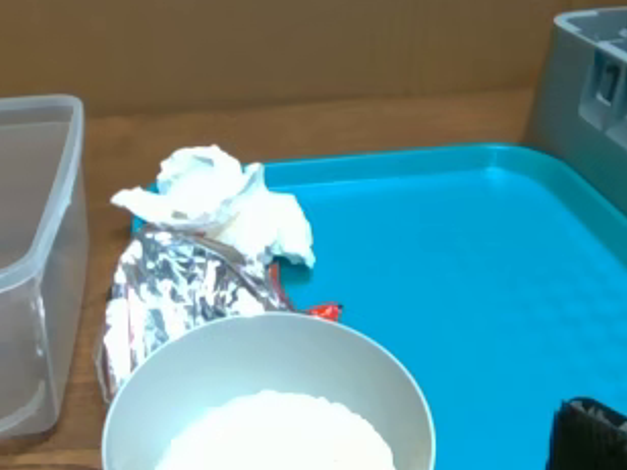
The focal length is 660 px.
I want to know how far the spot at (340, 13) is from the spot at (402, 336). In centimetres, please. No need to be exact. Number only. 34
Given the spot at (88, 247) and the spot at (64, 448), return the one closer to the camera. spot at (64, 448)
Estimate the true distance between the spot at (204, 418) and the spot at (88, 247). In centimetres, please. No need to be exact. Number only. 18
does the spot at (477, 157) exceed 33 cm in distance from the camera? Yes.
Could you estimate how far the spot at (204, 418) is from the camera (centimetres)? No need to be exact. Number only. 29
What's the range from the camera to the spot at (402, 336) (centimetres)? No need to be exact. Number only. 36
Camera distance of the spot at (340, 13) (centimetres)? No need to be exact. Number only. 58
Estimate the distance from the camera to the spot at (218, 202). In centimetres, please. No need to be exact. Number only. 39
